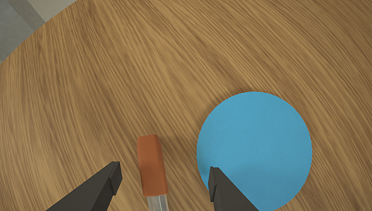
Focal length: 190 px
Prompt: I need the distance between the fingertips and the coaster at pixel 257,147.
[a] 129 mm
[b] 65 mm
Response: b

